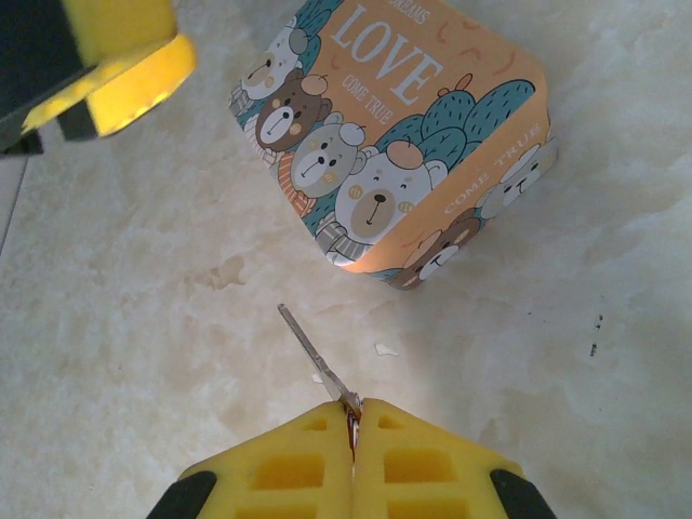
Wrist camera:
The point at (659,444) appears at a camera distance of one hundred eighty-two millimetres.
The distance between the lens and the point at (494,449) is two hundred fifteen millimetres.
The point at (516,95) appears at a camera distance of one hundred eighty-one millimetres.
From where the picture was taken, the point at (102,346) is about four hundred thirty-two millimetres away.
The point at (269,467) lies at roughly seventy-one millimetres from the camera.
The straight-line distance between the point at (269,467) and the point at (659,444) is one hundred ninety millimetres.
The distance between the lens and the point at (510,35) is two hundred seventy-two millimetres.
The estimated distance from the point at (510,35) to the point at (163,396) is three hundred eighty millimetres.
